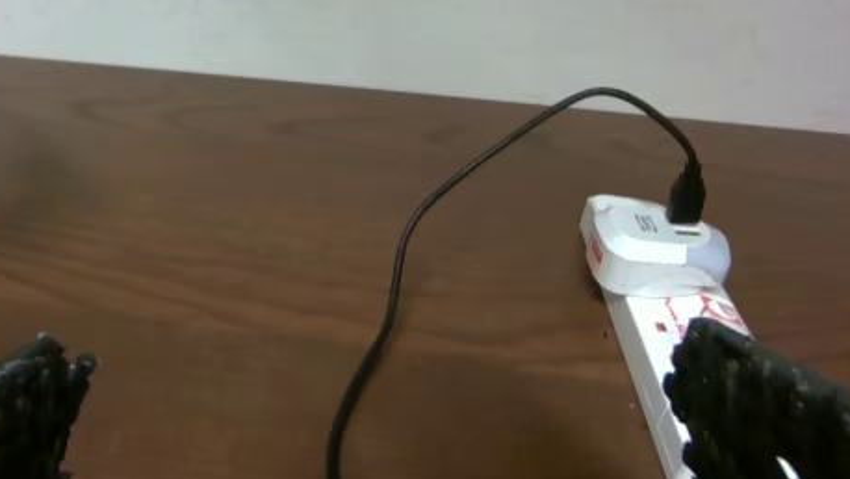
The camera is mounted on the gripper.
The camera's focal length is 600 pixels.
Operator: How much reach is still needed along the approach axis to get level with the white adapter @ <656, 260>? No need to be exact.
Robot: approximately 20 centimeters
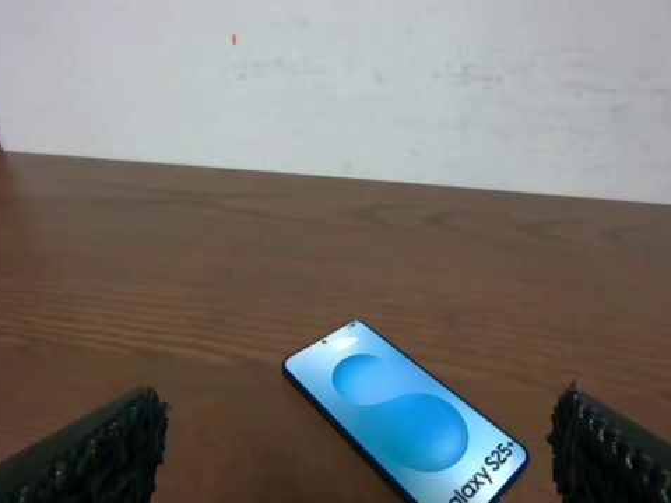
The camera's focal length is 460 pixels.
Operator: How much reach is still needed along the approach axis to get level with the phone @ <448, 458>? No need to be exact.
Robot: approximately 11 centimeters
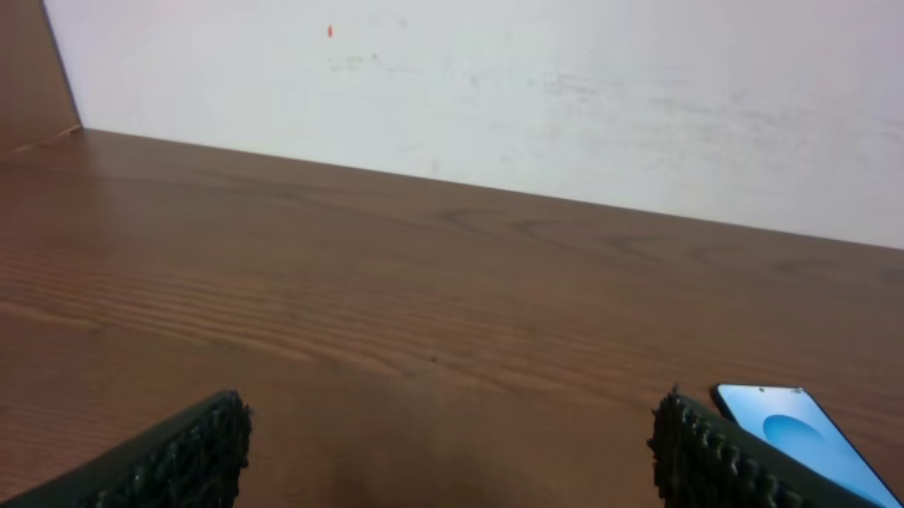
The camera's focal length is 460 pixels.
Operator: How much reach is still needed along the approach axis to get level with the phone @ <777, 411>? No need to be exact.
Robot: approximately 17 centimeters
